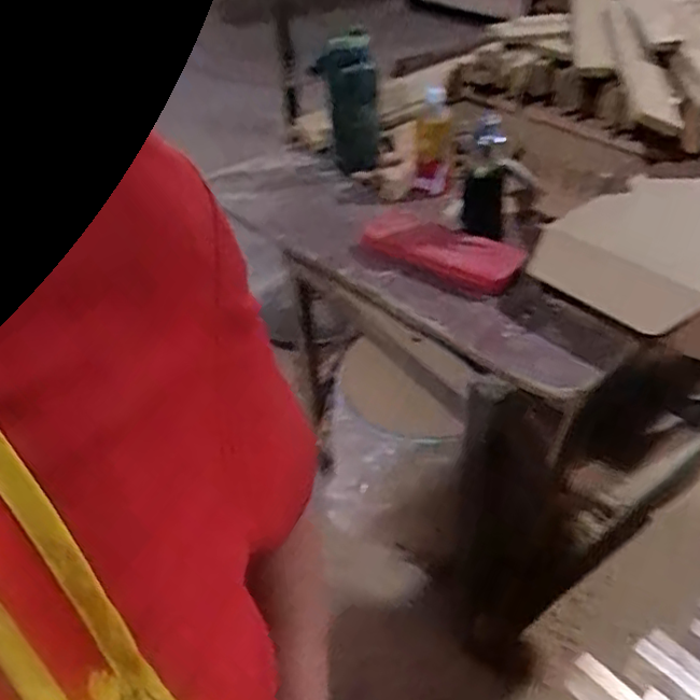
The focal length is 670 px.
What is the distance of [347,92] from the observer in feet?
4.465

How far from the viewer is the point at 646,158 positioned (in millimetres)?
1235

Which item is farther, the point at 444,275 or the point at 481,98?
the point at 481,98

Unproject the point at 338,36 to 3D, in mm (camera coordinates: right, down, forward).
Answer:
(-22, -616, 1320)

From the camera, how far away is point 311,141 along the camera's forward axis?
1594 mm

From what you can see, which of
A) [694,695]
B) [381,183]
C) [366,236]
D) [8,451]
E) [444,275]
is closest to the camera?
[8,451]

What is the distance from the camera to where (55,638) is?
0.179 meters

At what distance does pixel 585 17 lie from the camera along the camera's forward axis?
1.601 m

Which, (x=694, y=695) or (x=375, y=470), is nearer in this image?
(x=694, y=695)

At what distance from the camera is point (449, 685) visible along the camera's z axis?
4.636 feet

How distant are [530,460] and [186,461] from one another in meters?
1.221

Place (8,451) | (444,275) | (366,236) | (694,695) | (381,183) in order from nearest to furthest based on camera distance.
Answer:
(8,451) < (694,695) < (444,275) < (366,236) < (381,183)

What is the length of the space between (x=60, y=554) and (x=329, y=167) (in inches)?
53.15

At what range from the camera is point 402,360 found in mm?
1122

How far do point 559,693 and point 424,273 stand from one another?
0.892 metres

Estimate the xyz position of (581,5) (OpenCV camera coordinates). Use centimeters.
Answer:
(55.8, -83.1, 162.4)

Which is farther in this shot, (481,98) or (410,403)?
(481,98)

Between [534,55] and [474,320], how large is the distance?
775 mm

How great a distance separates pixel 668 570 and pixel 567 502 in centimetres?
33.6

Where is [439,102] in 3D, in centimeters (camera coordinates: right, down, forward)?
(16.4, -45.1, 122.8)

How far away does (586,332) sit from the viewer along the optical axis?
3.143 feet

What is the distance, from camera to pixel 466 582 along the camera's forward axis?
1465 mm

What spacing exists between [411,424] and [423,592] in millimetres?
567
